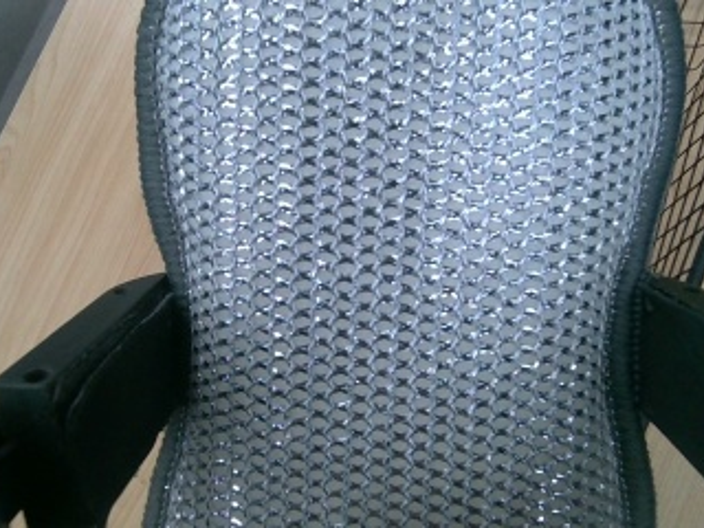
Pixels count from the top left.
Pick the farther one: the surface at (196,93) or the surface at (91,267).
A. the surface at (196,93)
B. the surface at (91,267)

B

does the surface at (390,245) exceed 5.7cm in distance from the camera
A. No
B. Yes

B

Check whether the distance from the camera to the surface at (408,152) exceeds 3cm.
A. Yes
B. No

A

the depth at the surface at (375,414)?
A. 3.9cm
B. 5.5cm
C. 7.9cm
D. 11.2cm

C

